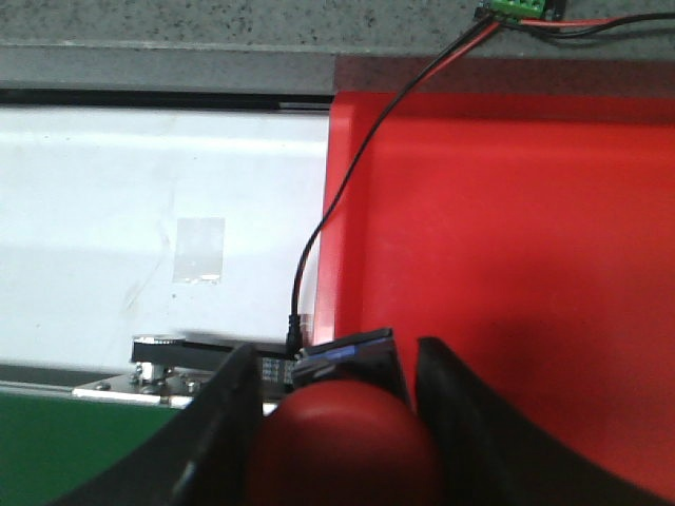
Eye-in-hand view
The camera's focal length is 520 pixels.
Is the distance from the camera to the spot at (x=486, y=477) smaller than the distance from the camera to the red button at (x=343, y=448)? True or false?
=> true
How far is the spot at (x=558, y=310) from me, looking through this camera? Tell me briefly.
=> Somewhere near 29.2cm.
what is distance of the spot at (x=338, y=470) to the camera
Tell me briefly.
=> The depth is 8.9cm.
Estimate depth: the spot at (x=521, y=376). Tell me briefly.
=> Estimated at 28.8cm.
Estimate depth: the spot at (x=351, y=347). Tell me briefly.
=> 11.1cm from the camera.
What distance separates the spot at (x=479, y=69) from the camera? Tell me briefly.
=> 23.5cm or so.
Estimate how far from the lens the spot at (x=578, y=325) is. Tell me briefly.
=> The camera is 28.9cm from the spot at (x=578, y=325).
